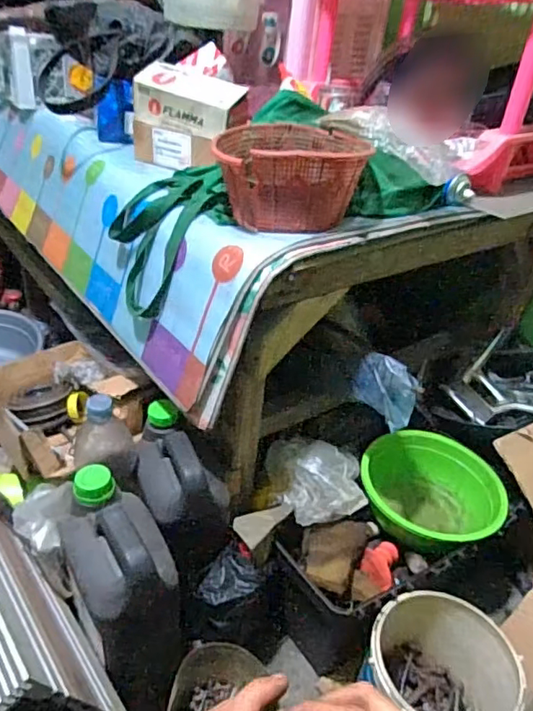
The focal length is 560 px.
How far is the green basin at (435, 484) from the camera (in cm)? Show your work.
Edges: (363, 491), (507, 491)
True span ≈ 23.4 cm
Span in pixels = 507 − 363 = 144 px
Depth = focal length × true span ÷ span in pixels = 560 × 23.4 ÷ 144 = 91.0 cm
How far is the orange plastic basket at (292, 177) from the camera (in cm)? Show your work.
Edges: (211, 150), (374, 150)
True span ≈ 21.5 cm
Span in pixels = 374 − 211 = 163 px
Depth = focal length × true span ÷ span in pixels = 560 × 21.5 ÷ 163 = 73.9 cm
